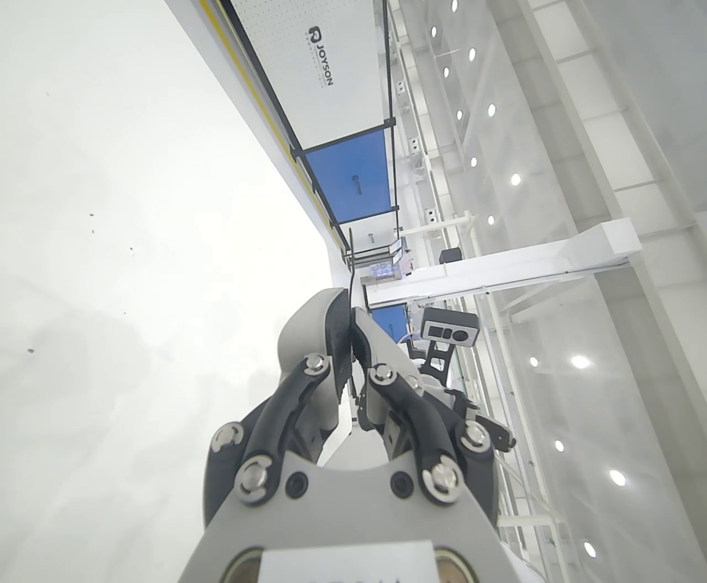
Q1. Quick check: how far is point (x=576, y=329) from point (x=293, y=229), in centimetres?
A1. 441.9 cm

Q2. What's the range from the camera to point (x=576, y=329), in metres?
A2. 3.451 m

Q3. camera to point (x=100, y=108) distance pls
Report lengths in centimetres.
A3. 17.7 cm

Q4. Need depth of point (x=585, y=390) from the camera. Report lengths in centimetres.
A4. 335.2 cm

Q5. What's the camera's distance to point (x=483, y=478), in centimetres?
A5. 6.4 cm

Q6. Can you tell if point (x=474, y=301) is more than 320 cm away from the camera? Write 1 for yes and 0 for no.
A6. 1

